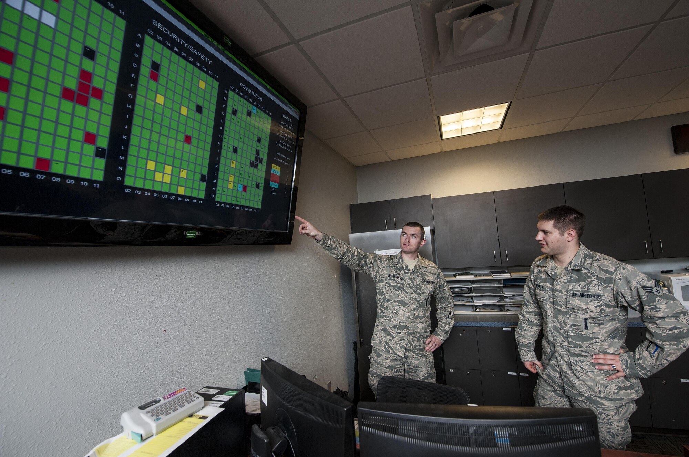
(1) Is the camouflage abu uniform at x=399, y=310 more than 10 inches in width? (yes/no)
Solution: yes
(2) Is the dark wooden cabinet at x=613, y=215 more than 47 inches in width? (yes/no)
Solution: no
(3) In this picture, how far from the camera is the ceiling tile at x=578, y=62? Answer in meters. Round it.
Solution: about 1.76 meters
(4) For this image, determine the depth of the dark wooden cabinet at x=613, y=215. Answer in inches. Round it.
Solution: about 98 inches
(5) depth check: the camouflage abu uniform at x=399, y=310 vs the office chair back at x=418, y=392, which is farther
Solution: the camouflage abu uniform
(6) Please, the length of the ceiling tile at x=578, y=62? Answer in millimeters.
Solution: about 743 millimeters
